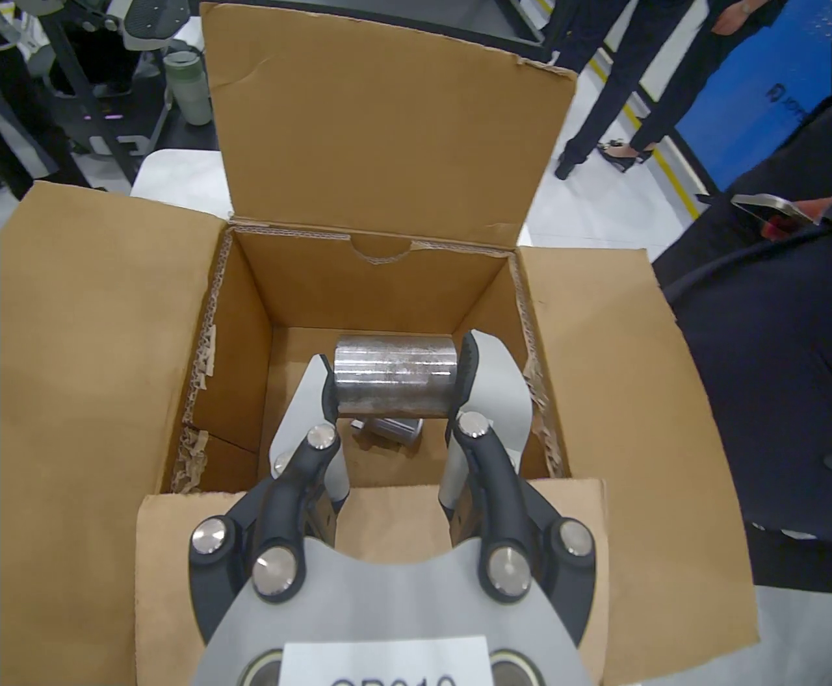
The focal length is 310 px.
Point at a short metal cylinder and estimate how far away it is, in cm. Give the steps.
Position in the image: (391, 383)
Endpoints: (394, 418), (395, 334)
Apparent size = √((395 - 394)² + (418 - 334)²) = 84 px
True size ≈ 3.3 cm
Depth = focal length · true size / apparent size = 310 · 3.3 / 84 = 12.2 cm
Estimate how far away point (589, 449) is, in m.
0.196
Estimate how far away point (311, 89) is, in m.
0.171
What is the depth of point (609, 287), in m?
0.250
